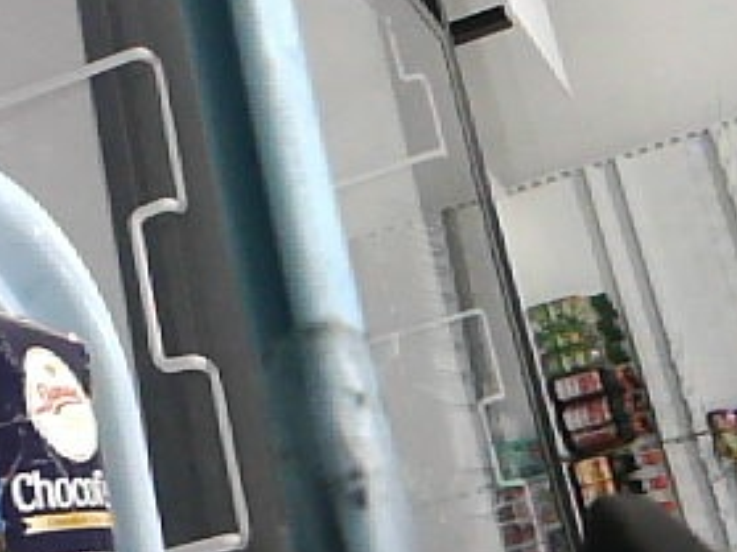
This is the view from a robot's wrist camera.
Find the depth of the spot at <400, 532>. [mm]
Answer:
Close to 101 millimeters.
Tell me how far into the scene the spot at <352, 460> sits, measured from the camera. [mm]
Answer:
Depth: 100 millimeters.
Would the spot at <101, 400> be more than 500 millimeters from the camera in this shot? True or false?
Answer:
false
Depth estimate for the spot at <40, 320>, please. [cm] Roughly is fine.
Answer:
About 26 centimeters.
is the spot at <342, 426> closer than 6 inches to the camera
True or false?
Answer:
true
